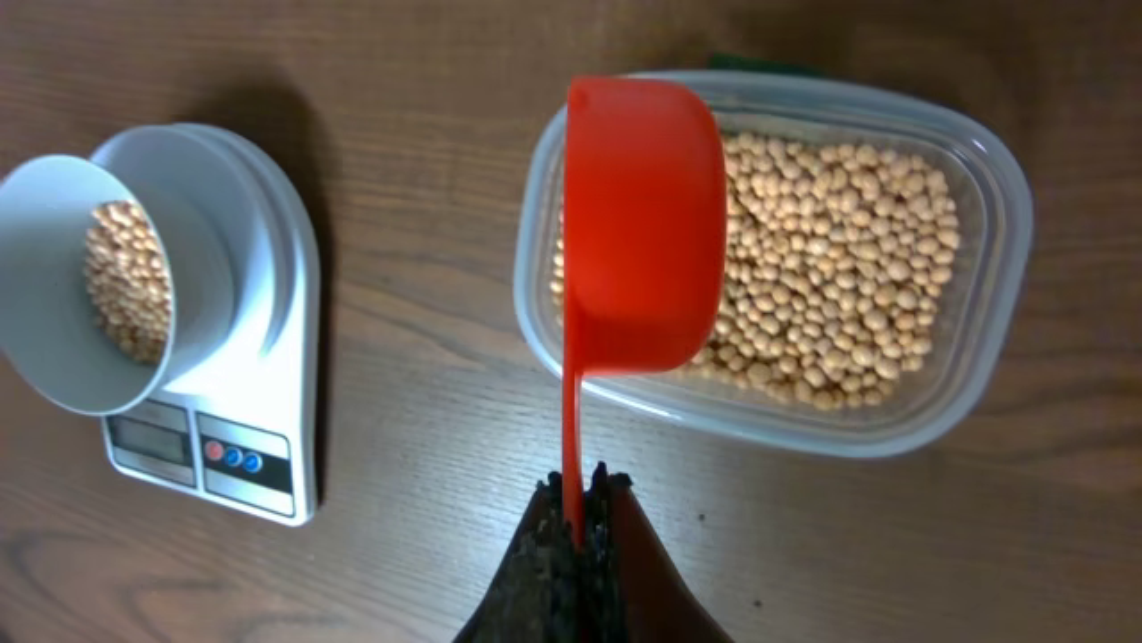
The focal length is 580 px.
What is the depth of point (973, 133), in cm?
17.2
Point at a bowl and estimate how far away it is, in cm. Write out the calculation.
Location: (68, 359)
Edge pixels: (116, 177), (116, 411)
Size in the image = 411 - 177 = 234 px
Physical size ~ 11.2 cm
Depth = focal length * physical size / size in the image = 580 * 11.2 / 234 = 27.8 cm
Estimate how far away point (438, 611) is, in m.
0.337
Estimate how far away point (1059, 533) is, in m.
0.244
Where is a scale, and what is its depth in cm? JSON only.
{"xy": [211, 438], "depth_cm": 33.9}
